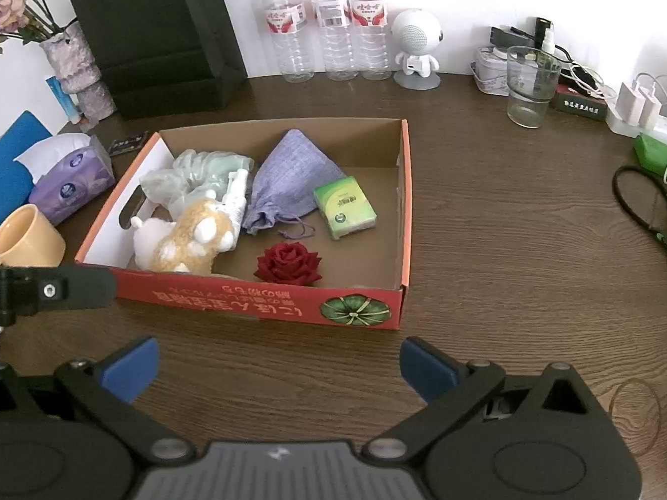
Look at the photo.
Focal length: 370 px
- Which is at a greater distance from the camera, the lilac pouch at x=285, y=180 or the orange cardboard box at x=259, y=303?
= lilac pouch
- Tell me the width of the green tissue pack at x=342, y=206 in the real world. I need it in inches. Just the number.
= 2.1
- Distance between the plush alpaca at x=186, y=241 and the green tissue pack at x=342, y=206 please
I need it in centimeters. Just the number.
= 16.7
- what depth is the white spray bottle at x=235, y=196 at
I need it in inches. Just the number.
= 16.2
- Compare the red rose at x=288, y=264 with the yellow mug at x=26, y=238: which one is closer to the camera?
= red rose
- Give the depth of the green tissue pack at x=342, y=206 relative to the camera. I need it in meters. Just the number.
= 0.392
